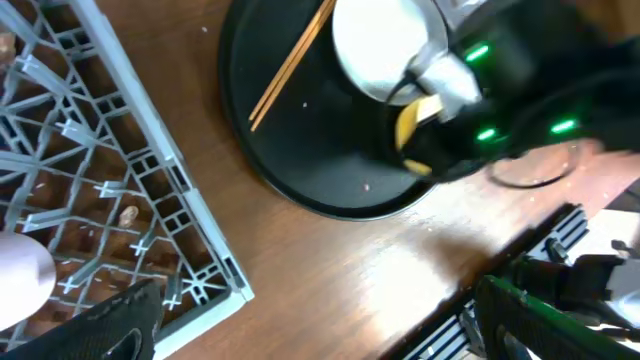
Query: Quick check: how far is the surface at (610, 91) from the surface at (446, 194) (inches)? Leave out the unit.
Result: 12.7
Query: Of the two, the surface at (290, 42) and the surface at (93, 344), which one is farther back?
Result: surface at (290, 42)
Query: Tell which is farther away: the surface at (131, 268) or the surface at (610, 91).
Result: surface at (131, 268)
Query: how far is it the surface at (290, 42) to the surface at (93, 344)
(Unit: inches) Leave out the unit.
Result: 15.8
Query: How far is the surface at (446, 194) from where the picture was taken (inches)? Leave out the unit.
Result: 19.8
